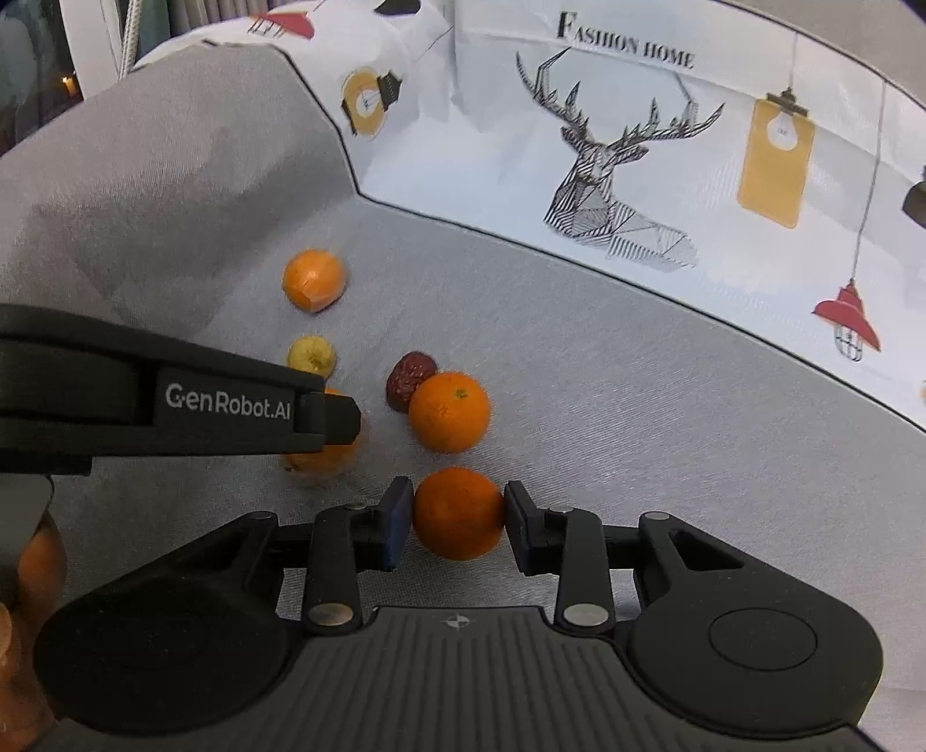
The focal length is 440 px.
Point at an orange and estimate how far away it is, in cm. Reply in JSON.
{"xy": [458, 512], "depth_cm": 13.1}
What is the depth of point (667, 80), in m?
0.276
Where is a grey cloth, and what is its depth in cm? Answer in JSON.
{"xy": [162, 207], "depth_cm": 19.1}
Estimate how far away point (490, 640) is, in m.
0.053
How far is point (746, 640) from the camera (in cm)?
4.4
